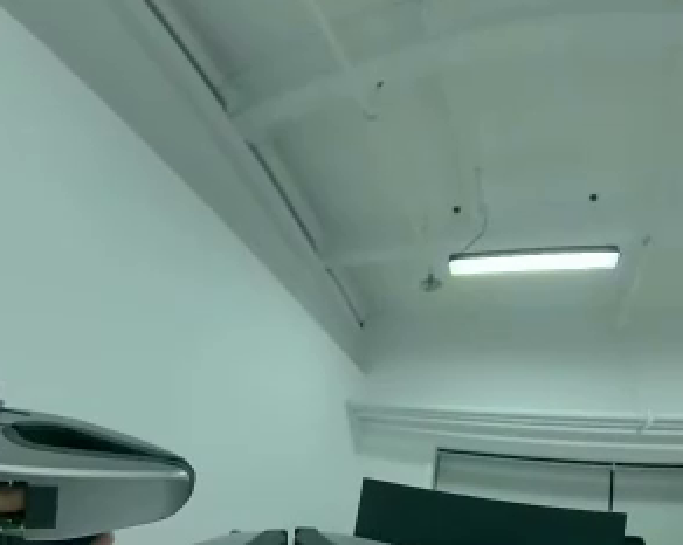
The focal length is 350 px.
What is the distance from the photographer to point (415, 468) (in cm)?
329.2

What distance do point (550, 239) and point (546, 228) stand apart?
13.6cm

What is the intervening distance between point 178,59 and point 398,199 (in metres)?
1.942

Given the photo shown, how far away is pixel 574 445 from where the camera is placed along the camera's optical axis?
115.16 inches

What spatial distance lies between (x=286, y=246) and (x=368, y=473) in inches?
99.13

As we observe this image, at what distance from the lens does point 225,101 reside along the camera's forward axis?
2.468 meters

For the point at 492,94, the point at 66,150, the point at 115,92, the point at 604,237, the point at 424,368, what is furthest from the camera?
the point at 424,368

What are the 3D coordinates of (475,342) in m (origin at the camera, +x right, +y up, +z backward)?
(1.428, -0.696, -3.602)

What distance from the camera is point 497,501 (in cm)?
64.8

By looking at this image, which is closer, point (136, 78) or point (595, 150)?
point (136, 78)

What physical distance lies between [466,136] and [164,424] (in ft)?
8.588

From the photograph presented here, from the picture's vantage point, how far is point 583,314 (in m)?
3.291

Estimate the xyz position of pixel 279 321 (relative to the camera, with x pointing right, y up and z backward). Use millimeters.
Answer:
(-447, -349, -2512)

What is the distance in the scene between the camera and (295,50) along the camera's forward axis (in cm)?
220.1

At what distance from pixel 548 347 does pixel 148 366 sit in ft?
11.453

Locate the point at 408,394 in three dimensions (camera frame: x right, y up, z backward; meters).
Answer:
(0.729, -1.260, -3.567)

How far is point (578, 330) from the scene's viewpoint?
3.225 m

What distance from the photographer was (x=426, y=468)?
3.257 metres

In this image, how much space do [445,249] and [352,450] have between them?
7.126ft

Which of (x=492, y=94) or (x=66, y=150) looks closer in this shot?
(x=66, y=150)

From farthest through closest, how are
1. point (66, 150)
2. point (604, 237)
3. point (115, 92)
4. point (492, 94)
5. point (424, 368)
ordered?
point (424, 368), point (604, 237), point (492, 94), point (115, 92), point (66, 150)

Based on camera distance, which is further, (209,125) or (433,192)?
(433,192)

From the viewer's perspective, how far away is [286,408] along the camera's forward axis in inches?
94.77
